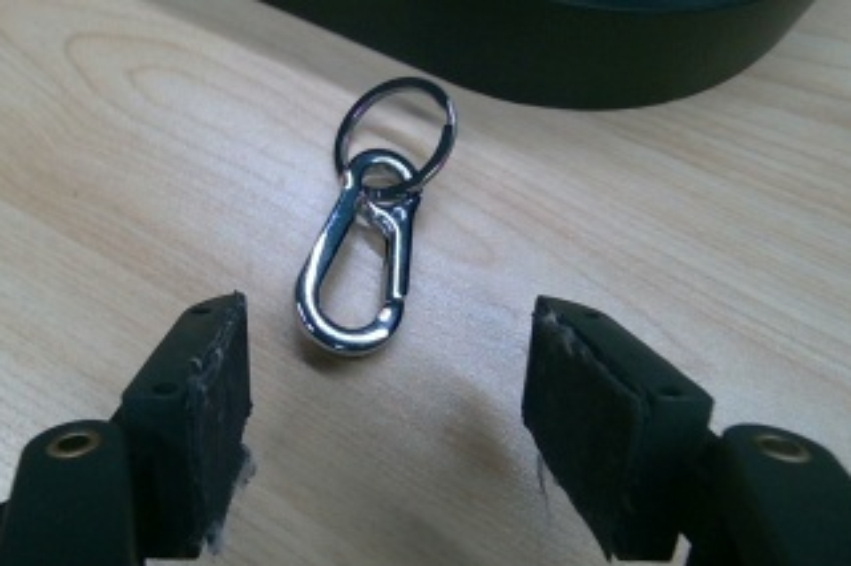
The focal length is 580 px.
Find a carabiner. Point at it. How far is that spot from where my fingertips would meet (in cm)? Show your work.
Where the fingertips would meet: pixel (387, 352), depth ≈ 11.2 cm
Carabiner: pixel (349, 341), depth ≈ 11.6 cm
Forward = object depth - fingertip depth = 11.6 - 11.2 = 0.4 cm
Right of the fingertips ≈ -0.7 cm
Down from the fingertips ≈ -0.2 cm
Straight-line distance = √(forward² + right² + down²) = √(0.4² + (-0.7)² + (-0.2)²) = 0.8 cm
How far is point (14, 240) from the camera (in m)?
0.131
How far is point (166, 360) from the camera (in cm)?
7.5
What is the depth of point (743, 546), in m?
0.057
